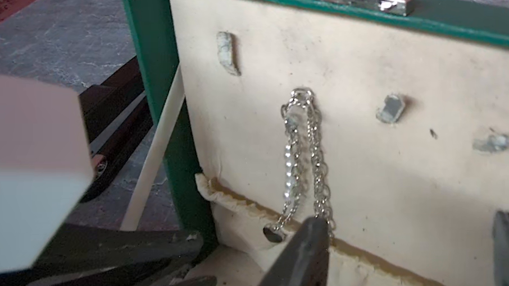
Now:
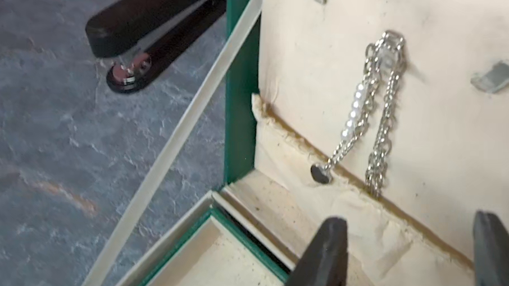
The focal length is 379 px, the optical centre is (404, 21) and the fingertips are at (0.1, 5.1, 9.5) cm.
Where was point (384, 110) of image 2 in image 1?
[313, 160]
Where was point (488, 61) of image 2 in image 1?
[382, 96]
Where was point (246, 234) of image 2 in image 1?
out of view
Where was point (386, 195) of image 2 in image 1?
[337, 236]
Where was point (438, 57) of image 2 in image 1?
[344, 101]
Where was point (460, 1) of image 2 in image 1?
[348, 50]
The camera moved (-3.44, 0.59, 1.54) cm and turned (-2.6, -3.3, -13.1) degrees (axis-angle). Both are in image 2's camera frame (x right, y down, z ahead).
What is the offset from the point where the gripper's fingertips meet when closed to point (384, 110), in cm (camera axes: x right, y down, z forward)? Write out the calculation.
In image 1: (313, 160)
Lens distortion: small
Corrected for the turn = (313, 160) rotated by (2.6, 3.3, 13.1) degrees = (310, 118)
Disparity in x = 310 − 384 = -74 px
Pixels from centre = 310 − 404 = -94 px
Depth = (focal length × move right − pixels from centre × move ahead) / disparity = (379 × (-3.44) − (-94) × 1.54) / (-74) = (-1303.76 − (-144.76)) / (-74) = -1159 / (-74) = 15.7 cm
Right of the camera ≈ -0.8 cm
Down from the camera ≈ 3.5 cm
From the fingertips = (right, down, depth) − fingertips = (-0.8, 3.5, 15.7) − (0.1, 5.1, 9.5) = (-0.9, -1.6, 6.2) cm
Between the fingers? no
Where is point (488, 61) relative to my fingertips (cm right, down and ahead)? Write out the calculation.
In image 1: (382, 96)
Lens distortion: small
Corrected for the turn = (382, 96) rotated by (2.6, 3.3, 13.1) degrees = (389, 74)
Disparity in x = 389 − 488 = -99 px
Pixels from centre = 389 − 404 = -15 px
Depth = (focal length × move right − pixels from centre × move ahead) / disparity = (379 × (-3.44) − (-15) × 1.54) / (-99) = (-1303.76 − (-23.1)) / (-99) = -1280.66 / (-99) = 12.9 cm
Right of the camera = (x − centre x) × depth / focal length = (488 − 404) × 12.9 / 379 = 2.9 cm
Down from the camera = (y − centre y) × depth / focal length = (61 − 21) × 12.9 / 379 = 1.4 cm
From the fingertips = (right, down, depth) − fingertips = (2.9, 1.4, 12.9) − (0.1, 5.1, 9.5) = (2.8, -3.7, 3.4) cm
Between the fingers? no
